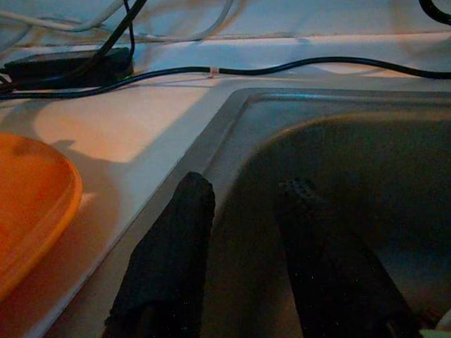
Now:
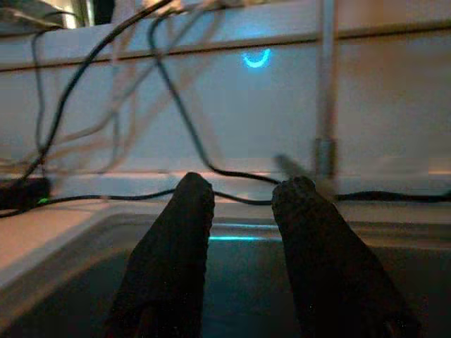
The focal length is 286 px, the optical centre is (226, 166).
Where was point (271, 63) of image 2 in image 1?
out of view
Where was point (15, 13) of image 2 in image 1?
out of view
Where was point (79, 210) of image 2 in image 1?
[184, 87]
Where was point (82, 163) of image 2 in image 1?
[174, 26]
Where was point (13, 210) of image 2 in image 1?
[98, 88]
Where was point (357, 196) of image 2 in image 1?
out of view
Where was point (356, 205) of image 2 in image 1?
out of view
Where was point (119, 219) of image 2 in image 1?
[251, 95]
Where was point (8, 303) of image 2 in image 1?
hidden
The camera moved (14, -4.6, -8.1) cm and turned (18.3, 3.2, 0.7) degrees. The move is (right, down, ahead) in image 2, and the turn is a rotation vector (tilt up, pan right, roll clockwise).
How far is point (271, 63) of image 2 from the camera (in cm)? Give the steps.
Same point in image 1: out of view, so can't triangulate
Depth by eye ≈ 32.6 cm
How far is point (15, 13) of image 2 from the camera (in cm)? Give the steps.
Same point in image 1: out of view, so can't triangulate
Depth by eye ≈ 34.3 cm
